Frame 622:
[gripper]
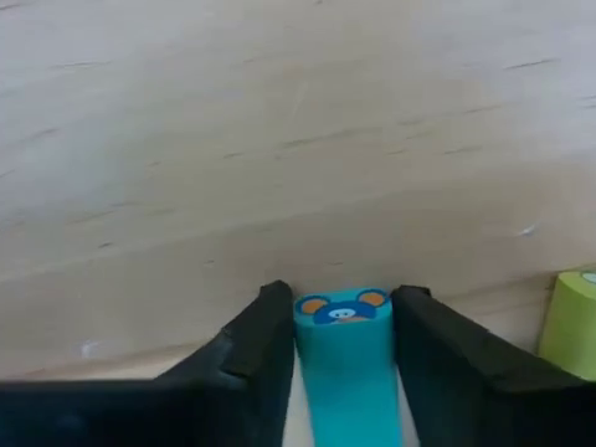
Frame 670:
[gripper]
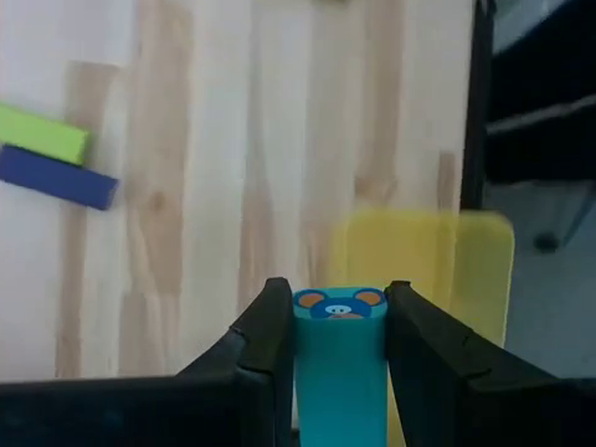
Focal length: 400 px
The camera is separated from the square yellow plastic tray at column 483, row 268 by 31.7 centimeters.
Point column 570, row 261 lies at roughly 104.7 centimeters from the camera.
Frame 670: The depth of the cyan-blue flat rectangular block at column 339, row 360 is 9.1 centimeters.
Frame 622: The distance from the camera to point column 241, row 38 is 8.8 centimeters.
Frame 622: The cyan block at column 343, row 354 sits 9.1 centimeters from the camera.
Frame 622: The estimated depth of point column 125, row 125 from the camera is 9.6 centimeters.
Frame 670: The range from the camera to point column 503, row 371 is 6.0 centimeters.
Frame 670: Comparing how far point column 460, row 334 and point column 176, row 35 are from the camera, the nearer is point column 460, row 334.
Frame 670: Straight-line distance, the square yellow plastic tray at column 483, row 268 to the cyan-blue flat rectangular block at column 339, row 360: 26.6 centimeters.
